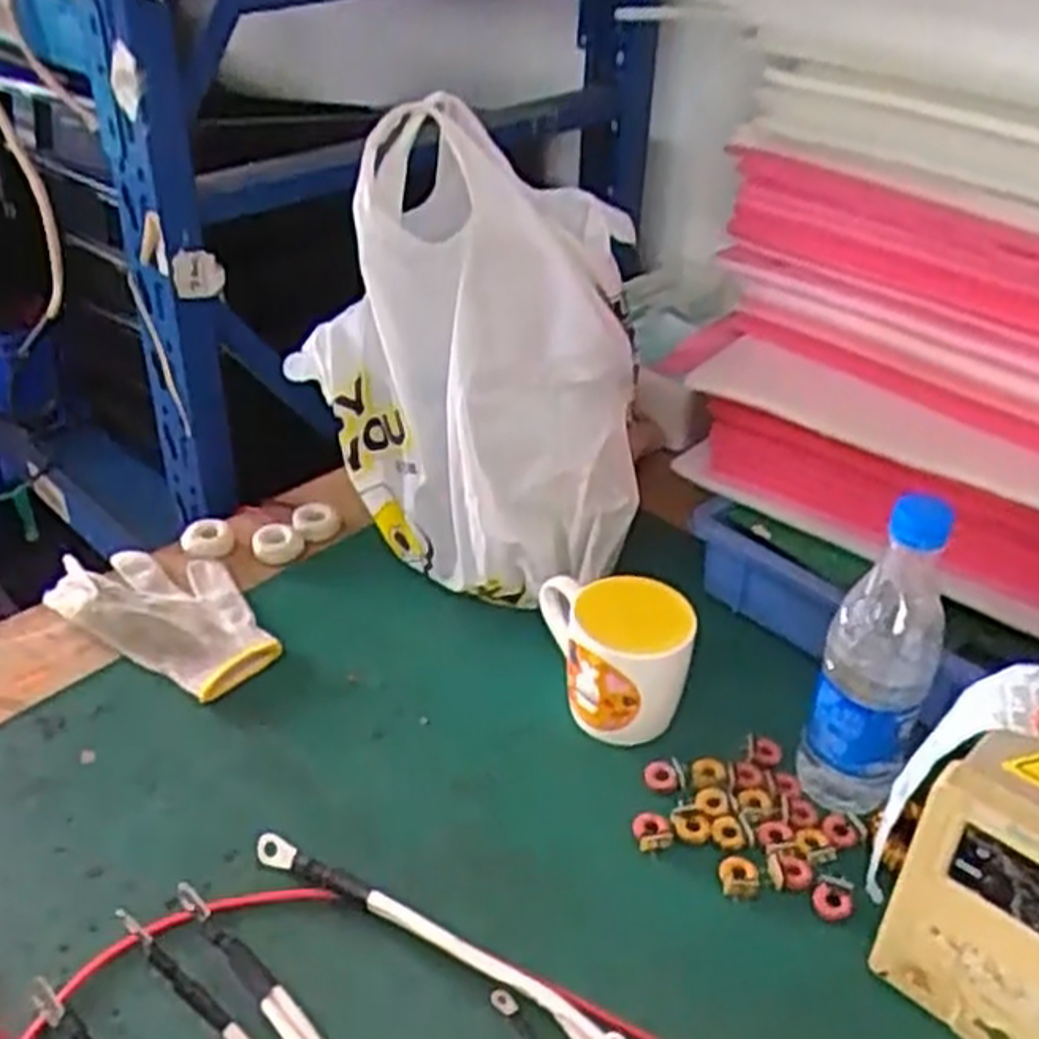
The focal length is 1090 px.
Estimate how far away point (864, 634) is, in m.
0.649
